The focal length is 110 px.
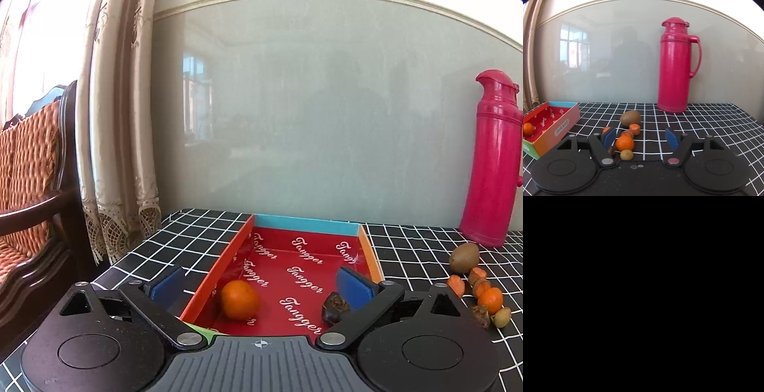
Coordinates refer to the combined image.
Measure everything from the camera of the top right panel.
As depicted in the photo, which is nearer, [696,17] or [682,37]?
[682,37]

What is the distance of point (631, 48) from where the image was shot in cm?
46.9

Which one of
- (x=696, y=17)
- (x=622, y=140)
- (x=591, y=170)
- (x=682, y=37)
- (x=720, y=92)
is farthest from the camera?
(x=720, y=92)

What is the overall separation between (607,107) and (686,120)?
320mm

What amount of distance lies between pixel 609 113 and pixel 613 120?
0.061 meters

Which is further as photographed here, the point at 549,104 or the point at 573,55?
the point at 573,55

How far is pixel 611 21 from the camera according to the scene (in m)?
0.421

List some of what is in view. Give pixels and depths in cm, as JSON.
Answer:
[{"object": "pale oval label", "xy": [561, 127], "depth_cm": 25.1}]

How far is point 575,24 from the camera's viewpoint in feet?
1.358

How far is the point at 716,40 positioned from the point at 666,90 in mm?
416

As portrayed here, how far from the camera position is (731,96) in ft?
1.730

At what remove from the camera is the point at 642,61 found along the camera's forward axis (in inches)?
19.28

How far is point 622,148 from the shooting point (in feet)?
0.732

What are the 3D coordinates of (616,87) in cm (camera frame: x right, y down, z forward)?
(-11.6, -7.2, 53.2)

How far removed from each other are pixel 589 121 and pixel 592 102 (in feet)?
0.752

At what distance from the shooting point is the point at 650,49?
47.0 centimetres

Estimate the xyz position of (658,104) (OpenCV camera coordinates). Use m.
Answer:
(0.075, 0.009, 0.477)

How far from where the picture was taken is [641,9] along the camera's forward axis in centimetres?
39.6
